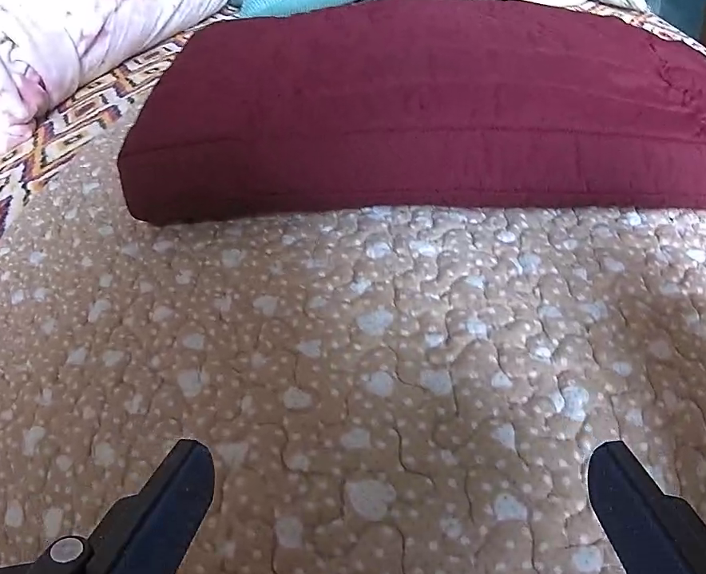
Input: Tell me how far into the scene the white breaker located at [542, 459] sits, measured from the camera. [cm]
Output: The camera can't see the white breaker from here.
Input: Locate the maroon blanket with one point.
Output: [454, 96]
Input: Which one's further back, the surface at [228, 543] or the surface at [703, 287]?
Output: The surface at [703, 287] is more distant.
